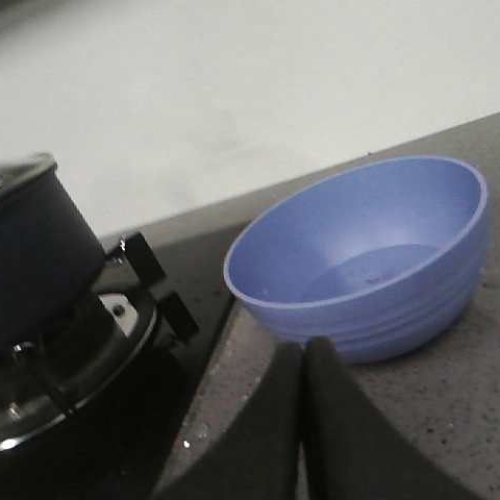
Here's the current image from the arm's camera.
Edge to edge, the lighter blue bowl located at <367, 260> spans 12 cm.
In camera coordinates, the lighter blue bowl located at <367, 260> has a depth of 35 cm.
